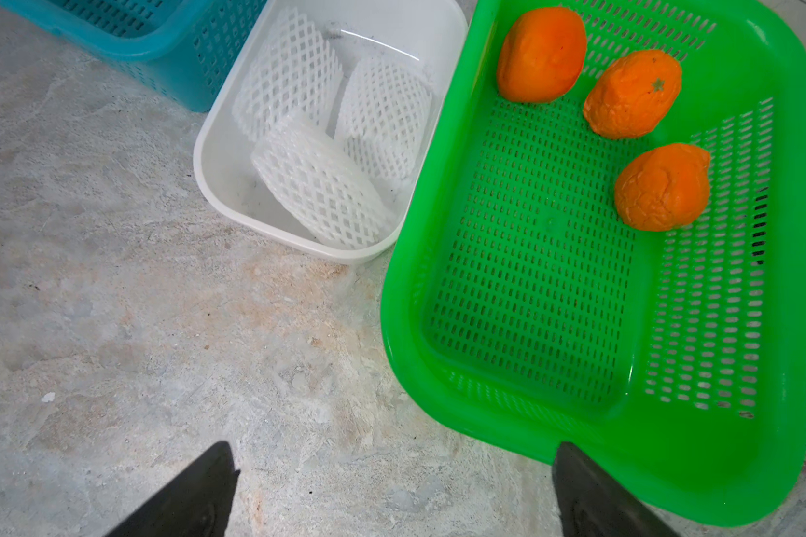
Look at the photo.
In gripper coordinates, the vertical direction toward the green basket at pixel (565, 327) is down.
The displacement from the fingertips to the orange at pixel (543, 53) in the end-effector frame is 13.0 cm to the right, 11.9 cm up and 26.7 cm forward.
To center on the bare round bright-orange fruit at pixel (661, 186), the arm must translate right.
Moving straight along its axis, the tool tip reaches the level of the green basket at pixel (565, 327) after 18.0 cm.
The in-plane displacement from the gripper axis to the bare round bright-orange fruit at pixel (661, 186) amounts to 22.4 cm to the right and 2.7 cm up.
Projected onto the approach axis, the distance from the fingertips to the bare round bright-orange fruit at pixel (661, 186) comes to 20.9 cm.
